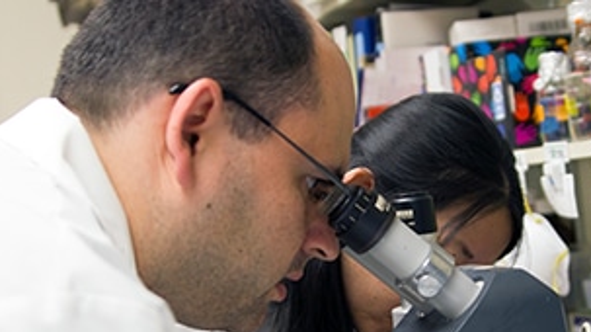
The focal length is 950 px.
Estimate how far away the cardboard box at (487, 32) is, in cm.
191.7
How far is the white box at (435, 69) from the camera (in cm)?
198.7
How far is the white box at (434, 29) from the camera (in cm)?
211.9
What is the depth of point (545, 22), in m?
1.864
